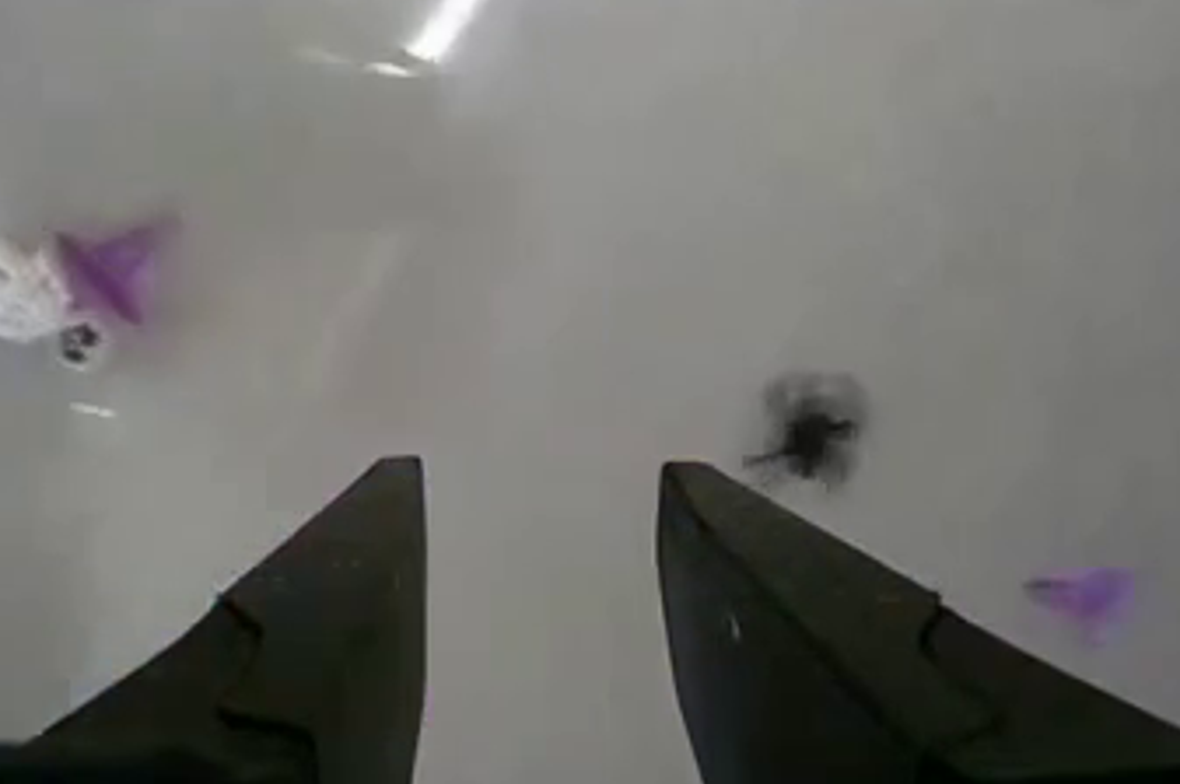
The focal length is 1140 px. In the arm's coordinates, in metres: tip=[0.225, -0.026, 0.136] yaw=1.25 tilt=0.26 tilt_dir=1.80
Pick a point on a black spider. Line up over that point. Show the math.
Black spider: at (821, 411)
Spot straight below the gripper: (345, 266)
Gap right in the picture ≈ 0.116 m
Gap up in the picture ≈ -0.041 m
Picture right, in the arm's axes = (cos(yaw), sin(yaw)) = (cos(1.25), sin(1.25)) = (0.315, 0.949)
Picture up, in the arm's axes = (-sin(yaw), cos(yaw)) = (-0.949, 0.315)
Move = gap right · picture right + gap up · picture up = 0.116 · (0.315, 0.949) + (-0.041) · (-0.949, 0.315) = (0.075, 0.097) m
New position = tip + move = (0.225, -0.026) + (0.075, 0.097) = (0.300, 0.071) m
Length of the move = √(0.075² + 0.097²) = 0.123 m
Lined up to begin with (within 0.02 m)? 0.123 ≥ 0.02, so no
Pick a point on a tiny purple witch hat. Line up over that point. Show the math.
Tiny purple witch hat: at (1090, 593)
Spot straight below the gripper: (345, 266)
Gap right in the picture ≈ 0.204 m
Gap up in the picture ≈ -0.099 m
Picture right, in the arm's axes = (cos(yaw), sin(yaw)) = (cos(1.25), sin(1.25)) = (0.315, 0.949)
Picture up, in the arm's axes = (-sin(yaw), cos(yaw)) = (-0.949, 0.315)
Move = gap right · picture right + gap up · picture up = 0.204 · (0.315, 0.949) + (-0.099) · (-0.949, 0.315) = (0.158, 0.162) m
New position = tip + move = (0.225, -0.026) + (0.158, 0.162) = (0.383, 0.136) m
Length of the move = √(0.158² + 0.162²) = 0.226 m
Lined up to begin with (within 0.02 m)? 0.226 ≥ 0.02, so no
